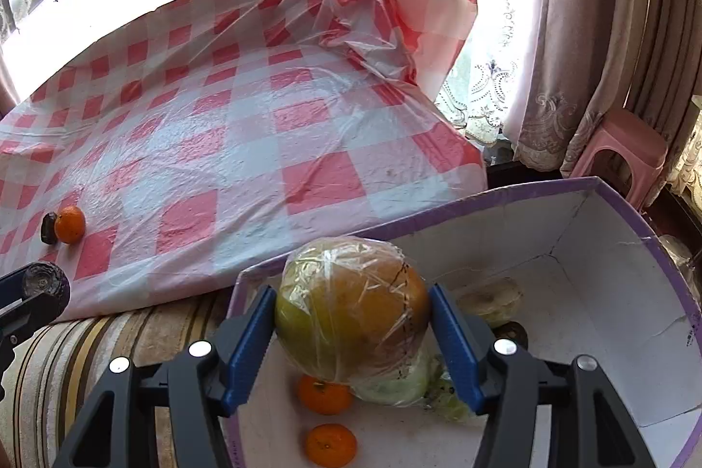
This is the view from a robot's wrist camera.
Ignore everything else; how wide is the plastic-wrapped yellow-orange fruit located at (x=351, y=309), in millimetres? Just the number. 56
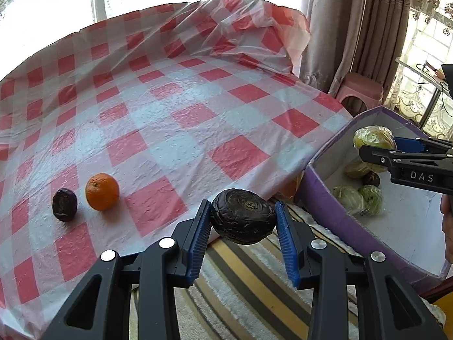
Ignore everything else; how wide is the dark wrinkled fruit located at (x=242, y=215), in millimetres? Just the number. 39
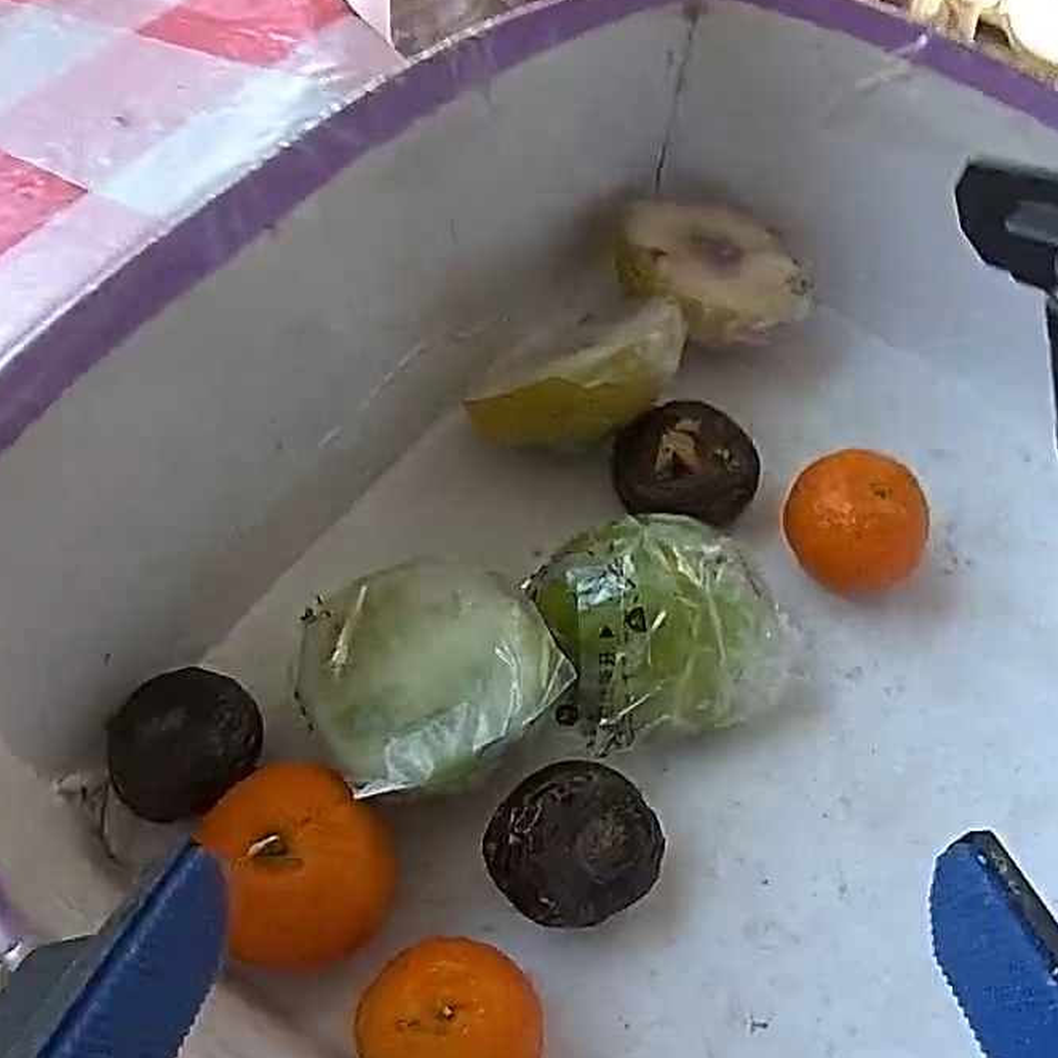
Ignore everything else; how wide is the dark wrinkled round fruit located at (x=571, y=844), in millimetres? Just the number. 37
